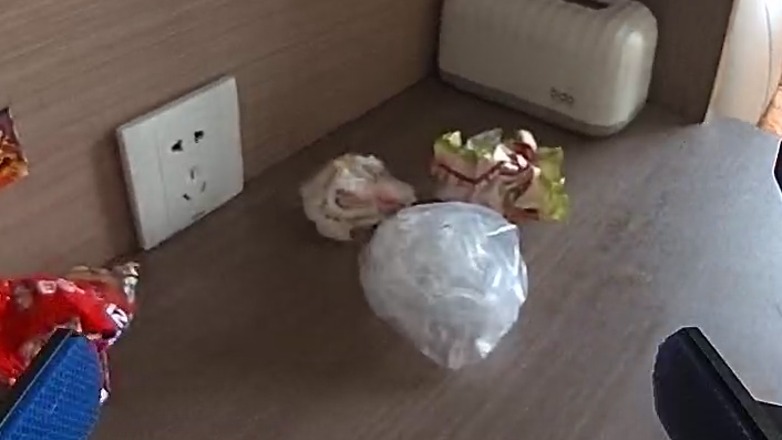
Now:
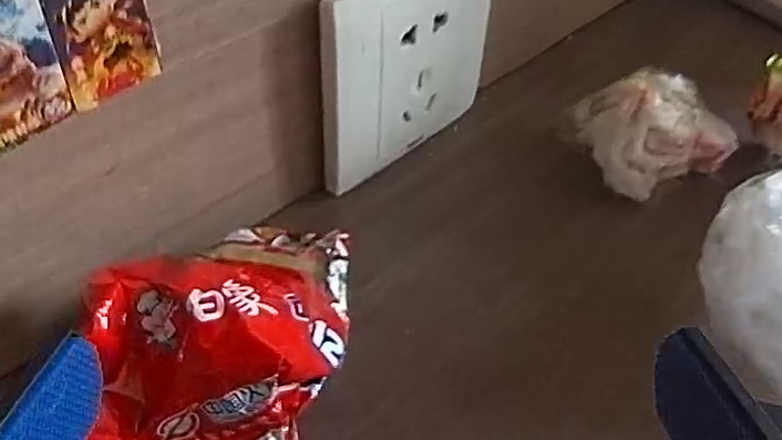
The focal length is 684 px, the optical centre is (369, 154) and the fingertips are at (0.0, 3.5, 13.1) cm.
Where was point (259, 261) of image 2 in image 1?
[86, 279]
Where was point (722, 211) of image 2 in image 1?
[373, 237]
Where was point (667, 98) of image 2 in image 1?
[355, 170]
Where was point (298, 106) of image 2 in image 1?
[114, 193]
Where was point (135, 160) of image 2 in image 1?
[17, 223]
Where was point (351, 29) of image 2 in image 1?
[135, 145]
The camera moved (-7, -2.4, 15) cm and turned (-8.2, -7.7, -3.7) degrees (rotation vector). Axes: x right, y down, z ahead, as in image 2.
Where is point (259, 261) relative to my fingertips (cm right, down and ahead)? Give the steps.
Same point in image 1: (86, 279)
Lens distortion: too large to triangulate
Estimated depth ≈ 20.5 cm
Right of the camera = (x − centre x) × depth ÷ focal length = (259 − 369) × 20.5 ÷ 684 = -3.3 cm
Down from the camera = (y − centre y) × depth ÷ focal length = (261 − 154) × 20.5 ÷ 684 = 3.2 cm
From the fingertips = (right, down, depth) − fingertips = (-3.3, 3.2, 20.5) − (0.0, 3.5, 13.1) = (-3.3, -0.3, 7.4) cm
Between the fingers? no
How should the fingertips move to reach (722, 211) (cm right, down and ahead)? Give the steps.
Same point in image 1: (373, 237)
Lens distortion: too large to triangulate
Estimated depth ≈ 21.1 cm
Right of the camera ≈ 12.1 cm
Down from the camera ≈ 1.9 cm
From the fingertips = (right, down, depth) − fingertips = (12.1, 1.9, 21.1) − (0.0, 3.5, 13.1) = (12.1, -1.6, 8.0) cm
Between the fingers? no
